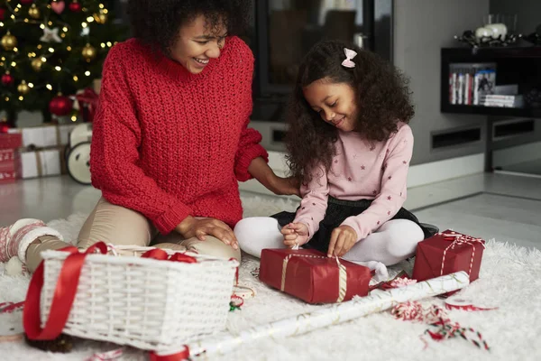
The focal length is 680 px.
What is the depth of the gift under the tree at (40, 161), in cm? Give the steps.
Edge pixels: (20, 165), (61, 160)
Actual span ≈ 22.8 cm
Apparent span = sqrt((61 - 20)^2 + (165 - 160)^2) = 41 px
Distance = focal length * actual span / apparent span = 680 * 22.8 / 41 = 378.1 cm
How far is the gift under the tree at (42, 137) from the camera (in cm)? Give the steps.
Edge pixels: (9, 132), (75, 125)
Actual span ≈ 36.7 cm
Apparent span = sqrt((75 - 9)^2 + (132 - 125)^2) = 66 px
Distance = focal length * actual span / apparent span = 680 * 36.7 / 66 = 378.1 cm
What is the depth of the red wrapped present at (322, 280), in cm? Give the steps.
Edge pixels: (260, 260), (368, 292)
Actual span ≈ 25.9 cm
Apparent span = sqrt((368 - 260)^2 + (292 - 260)^2) = 113 px
Distance = focal length * actual span / apparent span = 680 * 25.9 / 113 = 155.9 cm
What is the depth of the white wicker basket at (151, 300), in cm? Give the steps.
Edge pixels: (40, 299), (229, 304)
Actual span ≈ 34.4 cm
Apparent span = sqrt((229 - 40)^2 + (304 - 299)^2) = 189 px
Distance = focal length * actual span / apparent span = 680 * 34.4 / 189 = 123.8 cm
